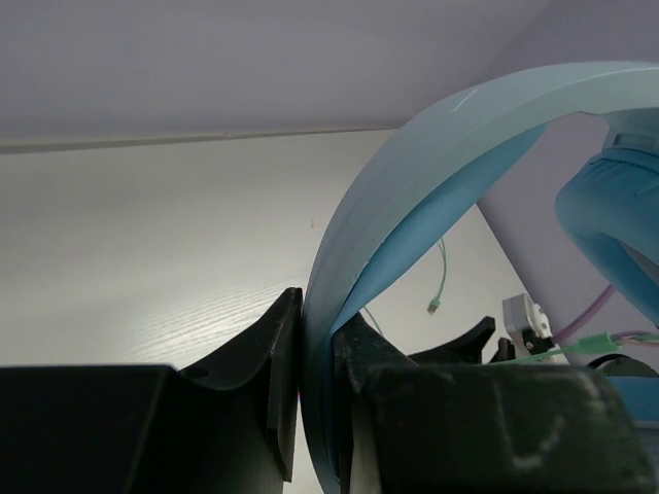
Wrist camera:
* **foreground pick, the spot at (240, 230) vs the spot at (528, 254):** the spot at (240, 230)
* **measured distance the spot at (240, 230) to the spot at (528, 254):** 631 mm
* **the spot at (234, 28) distance from lens:** 515 mm
* **the spot at (426, 162) depth from viewpoint:** 94 mm
* **closer one (the spot at (106, 91), the spot at (408, 164)):** the spot at (408, 164)
